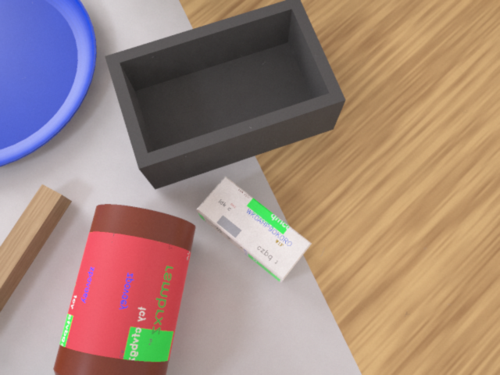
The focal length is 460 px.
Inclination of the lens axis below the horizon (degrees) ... 74
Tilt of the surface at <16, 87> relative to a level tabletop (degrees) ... 0
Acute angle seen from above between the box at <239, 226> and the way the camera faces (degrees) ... 49
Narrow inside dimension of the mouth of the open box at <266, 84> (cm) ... 6
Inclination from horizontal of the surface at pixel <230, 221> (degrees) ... 0
